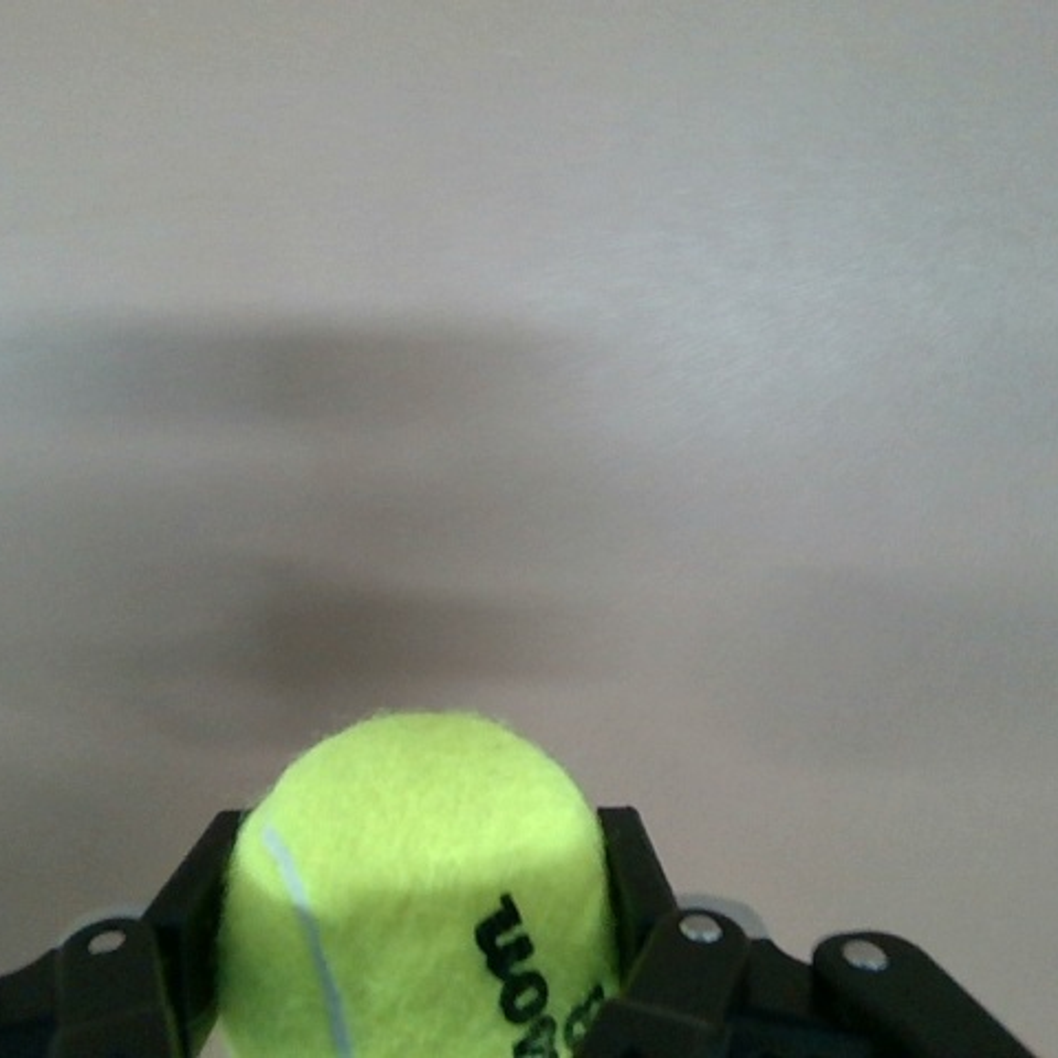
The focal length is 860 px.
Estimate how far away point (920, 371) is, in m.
0.26
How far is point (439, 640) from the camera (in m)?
0.29
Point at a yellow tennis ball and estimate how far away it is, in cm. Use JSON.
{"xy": [417, 904], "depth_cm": 10.8}
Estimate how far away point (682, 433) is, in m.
0.27
